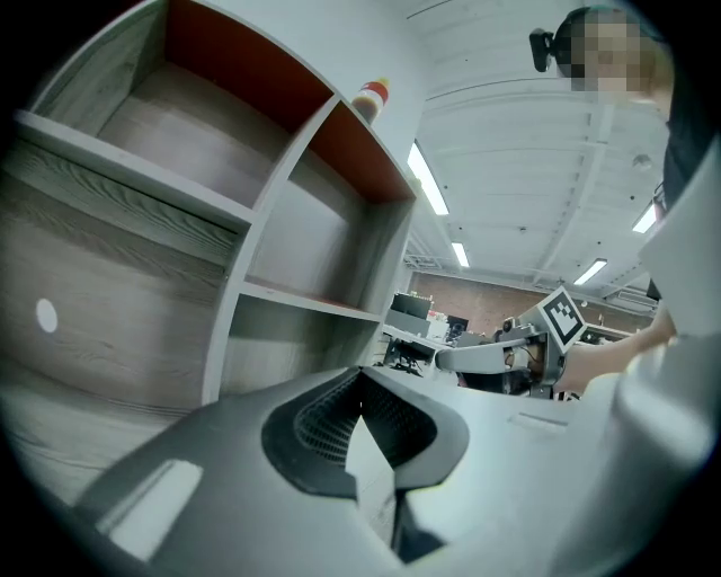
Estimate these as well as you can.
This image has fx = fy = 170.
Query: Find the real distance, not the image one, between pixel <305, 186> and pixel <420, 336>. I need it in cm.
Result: 235.8 cm
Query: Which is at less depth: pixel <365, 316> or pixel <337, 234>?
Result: pixel <365, 316>
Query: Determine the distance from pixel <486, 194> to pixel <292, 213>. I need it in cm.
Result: 275.5 cm
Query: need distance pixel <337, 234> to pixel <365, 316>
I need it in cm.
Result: 19.6 cm
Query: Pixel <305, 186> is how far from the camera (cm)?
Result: 29.6 cm
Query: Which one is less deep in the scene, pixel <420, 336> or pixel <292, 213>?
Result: pixel <292, 213>
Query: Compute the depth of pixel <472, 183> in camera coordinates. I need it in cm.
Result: 184.1 cm
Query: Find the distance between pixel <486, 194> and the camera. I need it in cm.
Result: 191.0 cm
